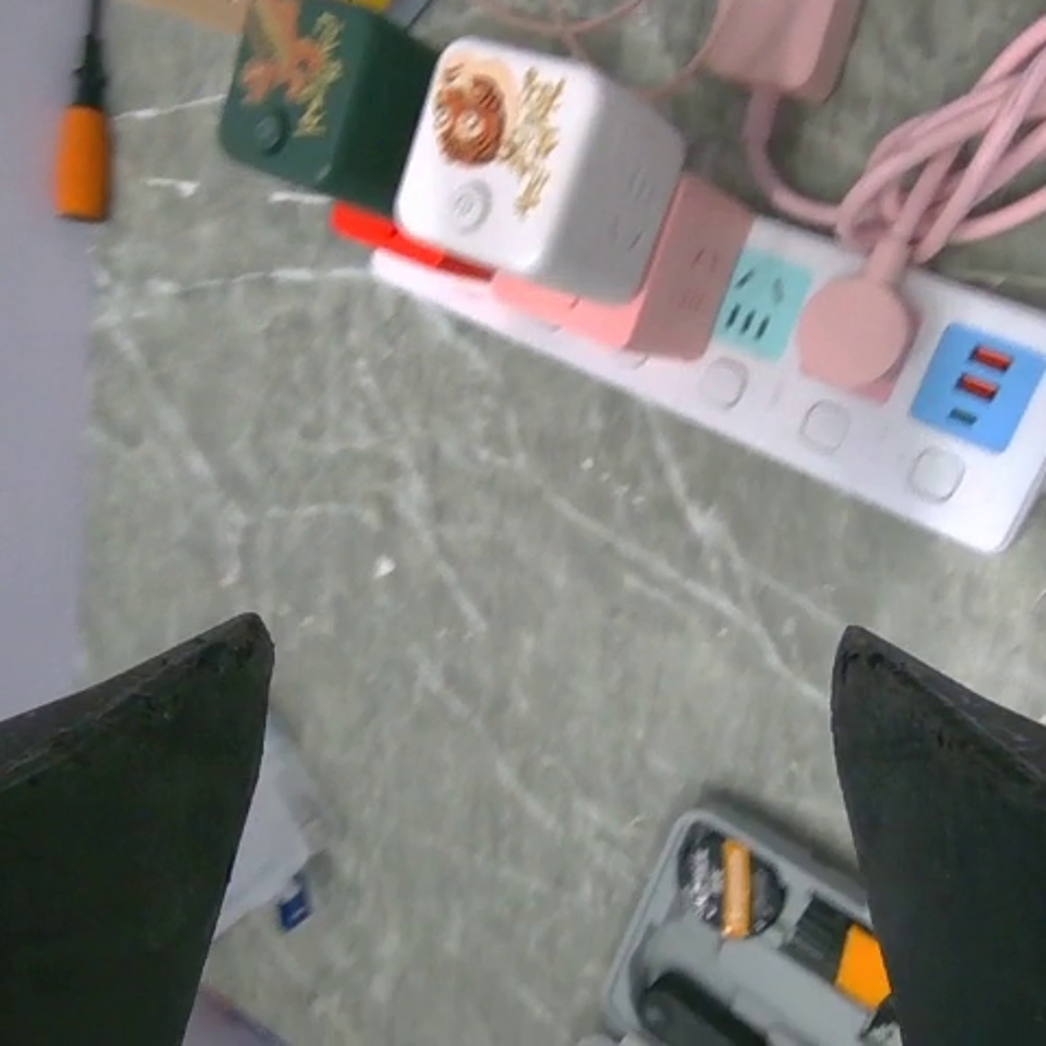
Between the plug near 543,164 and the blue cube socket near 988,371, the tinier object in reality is the blue cube socket.
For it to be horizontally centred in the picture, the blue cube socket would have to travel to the left.
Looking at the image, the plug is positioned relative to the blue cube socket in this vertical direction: up.
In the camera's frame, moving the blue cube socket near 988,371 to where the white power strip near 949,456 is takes 0.9cm to the left, 2.7cm down and 0.9cm forward.
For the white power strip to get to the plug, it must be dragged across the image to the left.
